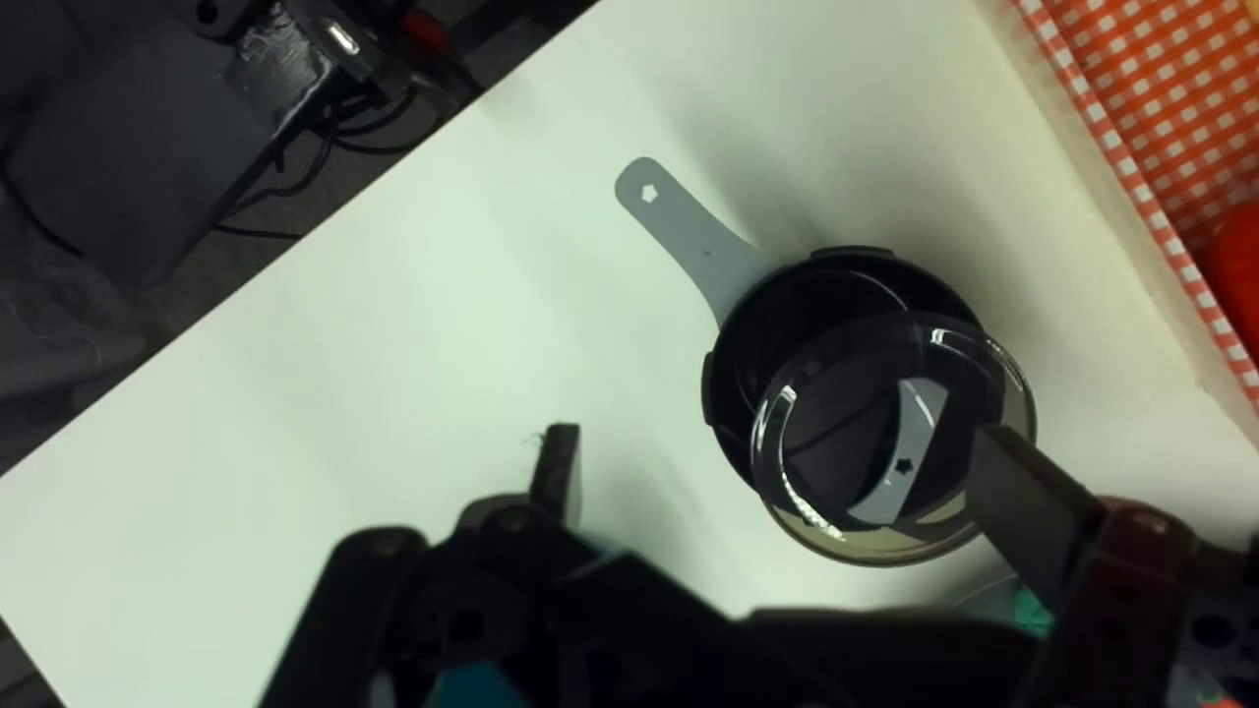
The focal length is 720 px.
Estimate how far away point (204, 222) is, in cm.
38.3
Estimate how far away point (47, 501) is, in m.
0.481
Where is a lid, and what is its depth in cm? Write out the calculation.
Pixel: (885, 391)
Edges: (818, 551), (955, 320)
Apparent span = √((955 - 818)² + (551 - 320)²) = 269 px
Actual span ≈ 10.9 cm
Depth = focal length × actual span / apparent span = 720 × 10.9 / 269 = 29.2 cm
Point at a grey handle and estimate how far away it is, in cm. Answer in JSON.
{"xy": [723, 264], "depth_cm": 31.2}
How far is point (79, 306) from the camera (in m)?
1.441
